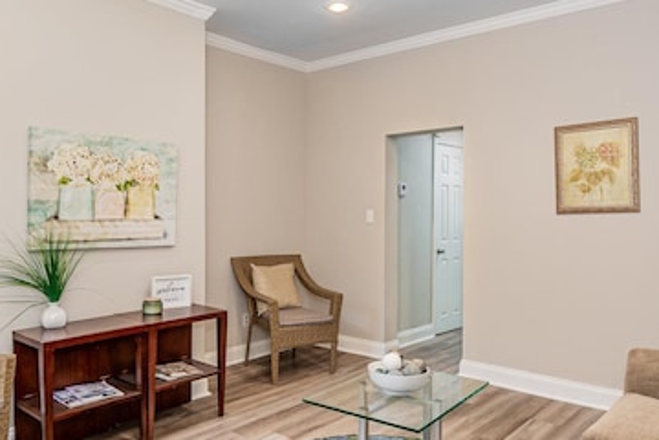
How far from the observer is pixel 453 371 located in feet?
15.3

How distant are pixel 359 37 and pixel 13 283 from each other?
324 centimetres

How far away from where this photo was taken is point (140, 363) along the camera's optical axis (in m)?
3.06

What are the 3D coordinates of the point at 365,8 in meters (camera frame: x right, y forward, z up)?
(0.24, 3.98, 1.51)

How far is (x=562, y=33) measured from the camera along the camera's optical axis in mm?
3998

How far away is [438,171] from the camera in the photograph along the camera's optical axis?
19.9ft

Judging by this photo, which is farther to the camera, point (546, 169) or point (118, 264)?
point (546, 169)

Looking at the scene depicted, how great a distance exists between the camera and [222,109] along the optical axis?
4.60m

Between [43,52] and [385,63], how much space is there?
2.86m

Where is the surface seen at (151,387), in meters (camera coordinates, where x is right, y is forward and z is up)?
(-1.00, 3.03, -0.93)

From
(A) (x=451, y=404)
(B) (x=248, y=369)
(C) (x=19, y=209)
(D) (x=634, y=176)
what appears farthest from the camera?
(B) (x=248, y=369)

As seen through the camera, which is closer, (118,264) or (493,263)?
(118,264)

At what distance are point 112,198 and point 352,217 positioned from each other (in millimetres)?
2389

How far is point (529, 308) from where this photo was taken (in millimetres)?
4170

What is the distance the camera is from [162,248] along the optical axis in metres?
3.65

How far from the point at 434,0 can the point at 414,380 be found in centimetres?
267

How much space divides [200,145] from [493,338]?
263 centimetres

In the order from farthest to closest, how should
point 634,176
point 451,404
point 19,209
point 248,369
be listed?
point 248,369 > point 634,176 > point 19,209 > point 451,404

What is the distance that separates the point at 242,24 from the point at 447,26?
5.28ft

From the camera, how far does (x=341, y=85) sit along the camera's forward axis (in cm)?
520

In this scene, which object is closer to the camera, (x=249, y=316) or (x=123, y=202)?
(x=123, y=202)

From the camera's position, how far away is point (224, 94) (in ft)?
15.1

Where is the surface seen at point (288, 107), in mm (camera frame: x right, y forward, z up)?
(-407, 5260, 1076)
